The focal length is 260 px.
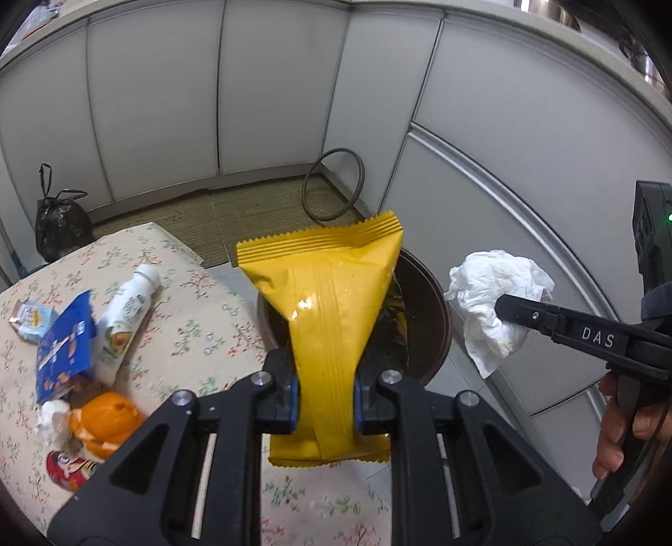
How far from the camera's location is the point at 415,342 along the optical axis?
0.39 m

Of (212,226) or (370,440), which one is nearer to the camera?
(370,440)

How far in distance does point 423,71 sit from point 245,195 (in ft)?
2.33

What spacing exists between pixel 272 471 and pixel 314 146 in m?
0.98

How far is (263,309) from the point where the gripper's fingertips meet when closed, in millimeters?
168

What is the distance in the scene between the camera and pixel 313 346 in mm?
86

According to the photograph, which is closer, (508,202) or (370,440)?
(370,440)

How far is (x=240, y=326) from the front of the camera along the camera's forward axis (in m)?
0.30

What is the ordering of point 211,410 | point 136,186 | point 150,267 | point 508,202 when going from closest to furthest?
1. point 211,410
2. point 150,267
3. point 508,202
4. point 136,186

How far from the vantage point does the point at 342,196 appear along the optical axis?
98.7 cm

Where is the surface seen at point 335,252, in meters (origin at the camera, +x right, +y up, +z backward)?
(0.004, 0.005, -0.108)

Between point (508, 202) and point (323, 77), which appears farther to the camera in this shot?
point (323, 77)

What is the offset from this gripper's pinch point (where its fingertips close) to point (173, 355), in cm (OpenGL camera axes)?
(-17.7, -7.1, -12.1)

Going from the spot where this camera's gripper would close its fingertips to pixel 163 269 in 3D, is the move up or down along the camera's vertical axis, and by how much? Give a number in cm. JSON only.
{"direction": "up", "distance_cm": 2.8}

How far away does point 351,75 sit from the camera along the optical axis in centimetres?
66.5

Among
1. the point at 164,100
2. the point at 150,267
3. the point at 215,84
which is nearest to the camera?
the point at 150,267

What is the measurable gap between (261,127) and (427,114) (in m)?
0.53

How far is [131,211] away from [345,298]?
0.96m

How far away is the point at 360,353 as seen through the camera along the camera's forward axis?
0.288 ft

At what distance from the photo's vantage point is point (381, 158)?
2.251ft

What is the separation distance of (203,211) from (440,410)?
2.910ft

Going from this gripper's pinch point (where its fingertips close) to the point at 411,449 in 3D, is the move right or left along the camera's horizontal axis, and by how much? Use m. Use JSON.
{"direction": "right", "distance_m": 0.021}

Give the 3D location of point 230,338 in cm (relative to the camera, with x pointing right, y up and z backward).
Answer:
(-11.2, -8.7, -28.2)

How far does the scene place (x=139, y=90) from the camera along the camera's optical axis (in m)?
0.45

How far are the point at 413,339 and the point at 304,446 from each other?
14.04 inches

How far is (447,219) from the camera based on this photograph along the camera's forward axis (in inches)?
21.63

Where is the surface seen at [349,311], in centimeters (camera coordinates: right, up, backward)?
(0.9, -1.7, -9.2)
